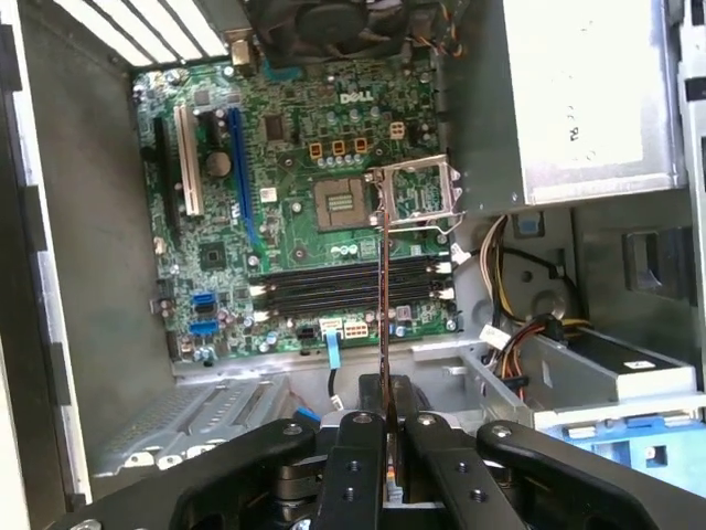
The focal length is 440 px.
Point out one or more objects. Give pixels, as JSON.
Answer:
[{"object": "ram", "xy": [384, 287]}]

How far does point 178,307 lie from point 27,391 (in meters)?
0.16

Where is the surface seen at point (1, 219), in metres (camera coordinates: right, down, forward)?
(-0.167, -0.024, 0.204)

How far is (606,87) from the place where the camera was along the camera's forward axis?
0.706 feet

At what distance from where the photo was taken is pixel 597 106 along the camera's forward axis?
8.49 inches

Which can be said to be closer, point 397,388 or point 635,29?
point 397,388

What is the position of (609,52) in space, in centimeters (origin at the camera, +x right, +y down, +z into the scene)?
(12.7, -10.8, 21.4)

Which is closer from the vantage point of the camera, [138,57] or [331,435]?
[331,435]

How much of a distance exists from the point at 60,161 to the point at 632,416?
35.4cm

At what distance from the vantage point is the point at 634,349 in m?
0.26

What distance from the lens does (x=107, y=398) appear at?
0.919 ft

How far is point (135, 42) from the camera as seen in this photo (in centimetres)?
31.5

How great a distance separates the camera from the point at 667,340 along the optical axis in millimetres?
246

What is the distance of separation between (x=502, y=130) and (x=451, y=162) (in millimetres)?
124

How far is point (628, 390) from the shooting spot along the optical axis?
22.2 cm

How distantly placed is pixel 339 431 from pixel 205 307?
276 mm

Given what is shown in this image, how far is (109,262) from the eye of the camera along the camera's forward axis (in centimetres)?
30.3

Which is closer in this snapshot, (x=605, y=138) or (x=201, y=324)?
(x=605, y=138)
